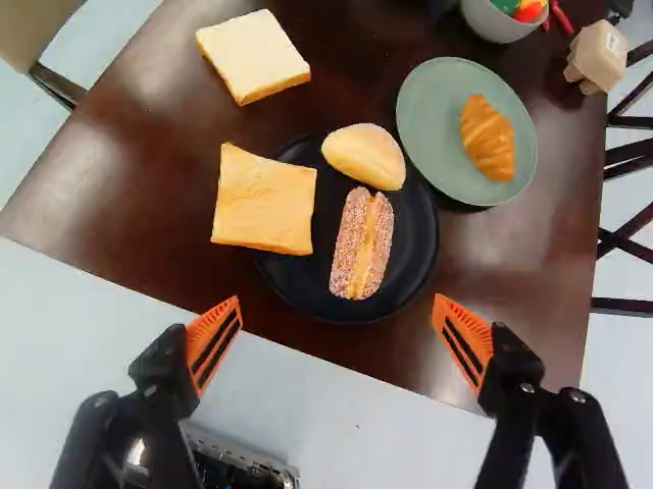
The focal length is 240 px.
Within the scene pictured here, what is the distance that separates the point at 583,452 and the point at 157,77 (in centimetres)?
48.5

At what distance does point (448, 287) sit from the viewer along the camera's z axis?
33.6 centimetres

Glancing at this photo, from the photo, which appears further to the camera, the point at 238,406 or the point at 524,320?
the point at 238,406

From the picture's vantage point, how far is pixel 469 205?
14.38 inches

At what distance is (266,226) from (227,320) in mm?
134

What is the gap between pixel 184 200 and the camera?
0.947 feet

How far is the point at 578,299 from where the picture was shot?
378mm

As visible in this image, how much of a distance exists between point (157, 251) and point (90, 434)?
0.227 m

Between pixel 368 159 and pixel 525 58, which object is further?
pixel 525 58

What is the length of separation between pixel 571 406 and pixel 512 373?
0.023 metres

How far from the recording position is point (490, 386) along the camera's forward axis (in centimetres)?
11.3

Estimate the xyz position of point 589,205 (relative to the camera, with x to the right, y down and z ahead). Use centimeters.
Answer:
(44.7, -8.7, 41.8)

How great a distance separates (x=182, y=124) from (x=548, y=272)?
1.852 feet

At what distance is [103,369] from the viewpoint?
768 mm

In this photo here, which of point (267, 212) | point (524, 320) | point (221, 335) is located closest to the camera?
point (221, 335)

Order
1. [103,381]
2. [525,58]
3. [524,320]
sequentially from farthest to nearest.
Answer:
[103,381], [525,58], [524,320]

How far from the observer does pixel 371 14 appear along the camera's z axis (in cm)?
38.9

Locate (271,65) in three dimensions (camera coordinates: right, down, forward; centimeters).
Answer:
(-8.5, -24.9, 31.8)

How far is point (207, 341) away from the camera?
134mm

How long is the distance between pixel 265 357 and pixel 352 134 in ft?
2.788

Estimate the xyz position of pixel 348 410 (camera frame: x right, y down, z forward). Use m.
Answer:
(0.046, 0.606, 0.940)

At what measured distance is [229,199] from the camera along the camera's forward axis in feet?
0.851
